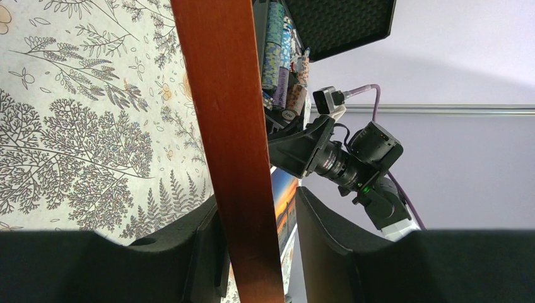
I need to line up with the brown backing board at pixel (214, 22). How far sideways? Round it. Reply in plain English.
Taken left-right from the claw, the brown backing board at pixel (214, 22) is located 1 cm left.

